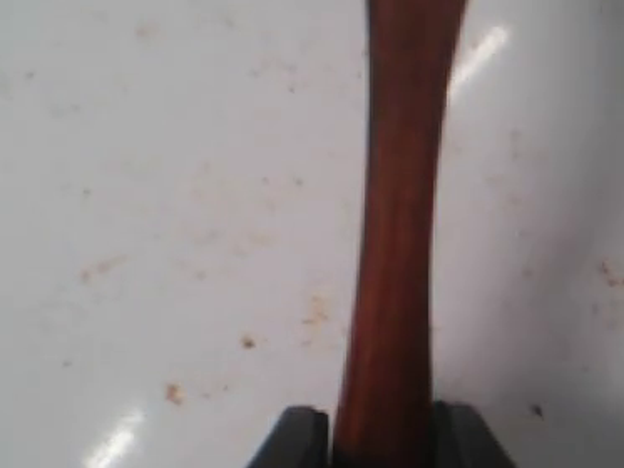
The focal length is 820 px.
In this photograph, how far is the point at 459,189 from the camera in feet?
0.417

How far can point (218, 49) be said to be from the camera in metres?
0.120

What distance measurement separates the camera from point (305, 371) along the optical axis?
140 mm

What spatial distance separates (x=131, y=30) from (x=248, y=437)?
0.071 metres

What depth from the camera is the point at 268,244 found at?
13.1 centimetres

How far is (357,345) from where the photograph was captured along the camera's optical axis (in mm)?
101

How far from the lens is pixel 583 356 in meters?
0.138

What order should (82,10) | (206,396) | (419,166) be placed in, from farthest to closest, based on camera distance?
(206,396) > (82,10) > (419,166)

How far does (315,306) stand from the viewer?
13.5cm

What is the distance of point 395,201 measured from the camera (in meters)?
0.094

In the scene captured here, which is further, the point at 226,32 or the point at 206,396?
the point at 206,396

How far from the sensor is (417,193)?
9.4cm

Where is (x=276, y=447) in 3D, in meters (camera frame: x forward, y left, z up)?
(0.101, 0.004, -0.026)

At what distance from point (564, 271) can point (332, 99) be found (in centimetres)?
4.7

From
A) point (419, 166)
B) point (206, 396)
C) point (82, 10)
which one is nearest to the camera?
point (419, 166)

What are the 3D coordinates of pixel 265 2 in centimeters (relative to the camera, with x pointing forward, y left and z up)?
(11.7, 0.6, 3.2)

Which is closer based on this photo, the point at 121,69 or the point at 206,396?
the point at 121,69

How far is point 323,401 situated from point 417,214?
0.190 feet

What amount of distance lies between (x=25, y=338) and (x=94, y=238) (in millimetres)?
22

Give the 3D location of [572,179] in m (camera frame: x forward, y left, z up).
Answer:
(0.126, -0.041, 0.009)

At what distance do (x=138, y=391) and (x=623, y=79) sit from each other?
93 mm

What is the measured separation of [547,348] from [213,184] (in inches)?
2.45

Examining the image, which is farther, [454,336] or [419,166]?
[454,336]
